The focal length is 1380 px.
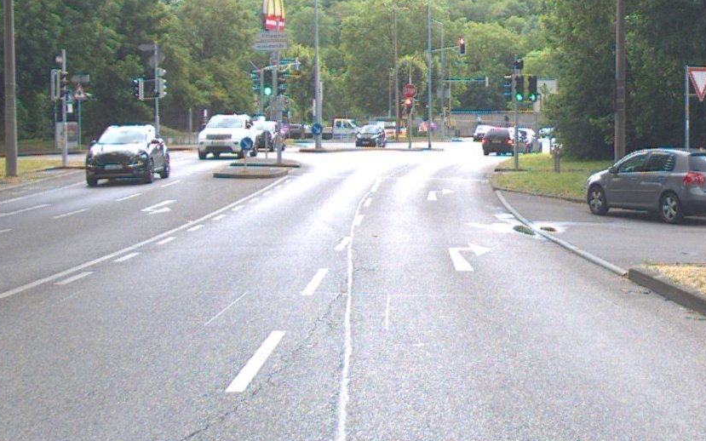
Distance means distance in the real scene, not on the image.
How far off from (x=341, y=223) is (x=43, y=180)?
796 inches

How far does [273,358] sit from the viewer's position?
35.1ft

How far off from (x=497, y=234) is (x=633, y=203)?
4.82 metres

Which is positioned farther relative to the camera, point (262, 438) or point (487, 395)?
point (487, 395)

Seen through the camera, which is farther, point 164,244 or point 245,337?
point 164,244

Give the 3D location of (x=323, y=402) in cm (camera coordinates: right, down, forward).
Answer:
(-18, 109, 890)

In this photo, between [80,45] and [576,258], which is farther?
[80,45]

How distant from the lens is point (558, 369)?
10205 millimetres

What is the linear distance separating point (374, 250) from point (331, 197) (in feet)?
47.8

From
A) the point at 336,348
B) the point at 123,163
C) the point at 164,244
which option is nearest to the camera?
the point at 336,348

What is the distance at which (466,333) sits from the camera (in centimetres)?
1217

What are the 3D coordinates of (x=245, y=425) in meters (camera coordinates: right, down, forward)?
(-0.60, 1.12, 8.12)

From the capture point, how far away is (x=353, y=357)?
1075 centimetres

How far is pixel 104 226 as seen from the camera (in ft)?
84.0

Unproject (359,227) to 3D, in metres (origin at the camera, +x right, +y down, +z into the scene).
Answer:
(0.13, 0.13, 25.67)

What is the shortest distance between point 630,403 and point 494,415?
0.92 metres

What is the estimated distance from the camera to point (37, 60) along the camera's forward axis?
254 ft

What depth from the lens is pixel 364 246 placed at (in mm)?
21730

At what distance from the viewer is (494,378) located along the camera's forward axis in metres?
9.75

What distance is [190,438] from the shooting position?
306 inches

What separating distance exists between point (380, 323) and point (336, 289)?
2.72 m

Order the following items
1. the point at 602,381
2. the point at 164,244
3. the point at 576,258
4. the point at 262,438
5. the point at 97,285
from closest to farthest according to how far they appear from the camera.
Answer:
the point at 262,438
the point at 602,381
the point at 97,285
the point at 576,258
the point at 164,244

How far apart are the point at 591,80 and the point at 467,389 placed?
51836 millimetres
